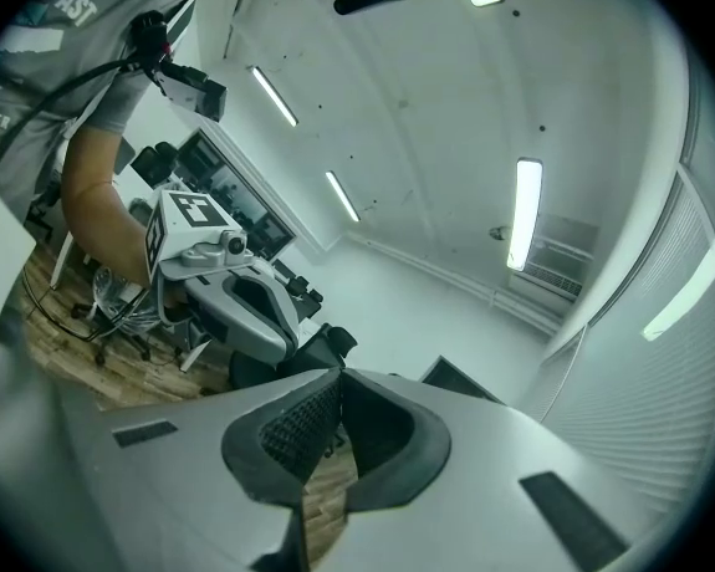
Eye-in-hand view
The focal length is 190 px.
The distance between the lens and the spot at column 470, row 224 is 267 centimetres.
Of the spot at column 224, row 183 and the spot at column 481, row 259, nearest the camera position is the spot at column 481, row 259.
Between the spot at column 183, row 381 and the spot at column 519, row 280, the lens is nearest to the spot at column 183, row 381.
